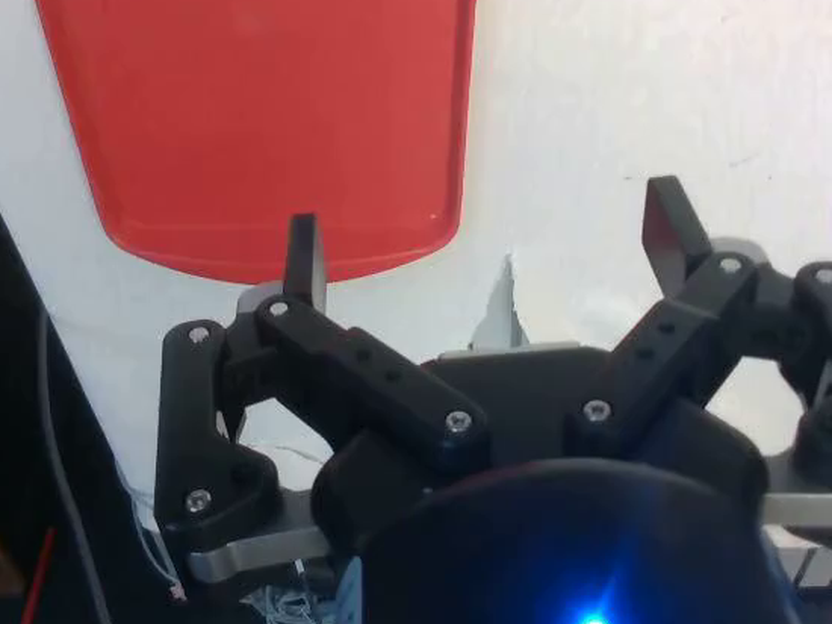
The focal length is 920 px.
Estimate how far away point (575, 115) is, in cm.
61.2
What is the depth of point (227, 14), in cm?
56.5
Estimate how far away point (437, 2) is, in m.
0.555
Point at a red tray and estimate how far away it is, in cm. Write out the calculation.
Location: (245, 90)
Edge pixels: (71, 118), (465, 118)
Apparent size = 465 − 71 = 394 px
Actual size ≈ 25.8 cm
Distance from the camera = focal length × actual size / apparent size = 920 × 25.8 / 394 = 60.2 cm
